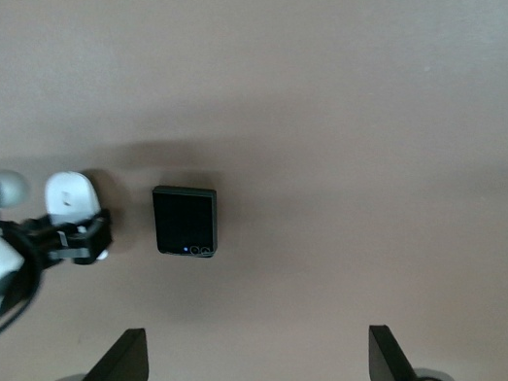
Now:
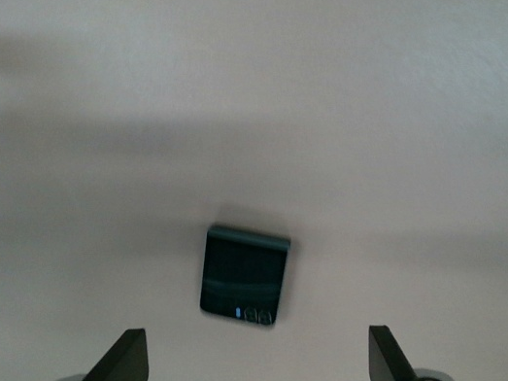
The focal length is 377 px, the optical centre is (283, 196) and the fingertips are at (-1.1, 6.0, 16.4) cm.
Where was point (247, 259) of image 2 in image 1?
[185, 207]
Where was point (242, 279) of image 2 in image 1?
[184, 223]
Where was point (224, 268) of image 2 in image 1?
[169, 216]
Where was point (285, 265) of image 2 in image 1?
[213, 209]
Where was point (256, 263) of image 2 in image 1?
[192, 209]
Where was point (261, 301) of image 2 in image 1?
[201, 239]
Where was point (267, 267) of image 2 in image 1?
[200, 212]
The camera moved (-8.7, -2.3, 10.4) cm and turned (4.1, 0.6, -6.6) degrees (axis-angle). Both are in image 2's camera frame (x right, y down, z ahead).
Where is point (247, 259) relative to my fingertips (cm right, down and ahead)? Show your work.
In image 1: (185, 207)
Lens distortion: small
Corrected for the turn = (185, 207) rotated by (-4.1, -0.6, 6.6) degrees = (178, 222)
Shift in x = 178 - 247 = -69 px
Pixels from centre = 178 - 283 = -105 px
Depth = (focal length * move right - pixels from centre * move ahead) / shift = (377 * (-8.7) - (-105) * 10.4) / (-69) = (-3279.9 - (-1092)) / (-69) = -2187.9 / (-69) = 31.7 cm
Right of the camera = (x - centre x) * depth / focal length = (247 - 283) * 31.7 / 377 = -3.0 cm
Down from the camera = (y - centre y) * depth / focal length = (259 - 196) * 31.7 / 377 = 5.3 cm
Offset = (right, down, depth) - fingertips = (-3.0, 5.3, 31.7) - (-1.1, 6.0, 16.4) = (-1.9, -0.7, 15.3) cm
Between the fingers? no
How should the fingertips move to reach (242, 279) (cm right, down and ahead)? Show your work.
In image 1: (184, 223)
Lens distortion: small
Corrected for the turn = (184, 223) rotated by (-4.1, -0.6, 6.6) degrees = (175, 238)
Shift in x = 175 - 242 = -67 px
Pixels from centre = 175 - 283 = -108 px
Depth = (focal length * move right - pixels from centre * move ahead) / shift = (377 * (-8.7) - (-108) * 10.4) / (-67) = (-3279.9 - (-1123.2)) / (-67) = -2156.7 / (-67) = 32.2 cm
Right of the camera = (x - centre x) * depth / focal length = (242 - 283) * 32.2 / 377 = -3.5 cm
Down from the camera = (y - centre y) * depth / focal length = (279 - 196) * 32.2 / 377 = 7.1 cm
Offset = (right, down, depth) - fingertips = (-3.5, 7.1, 32.2) - (-1.1, 6.0, 16.4) = (-2.4, 1.1, 15.8) cm
Between the fingers? no
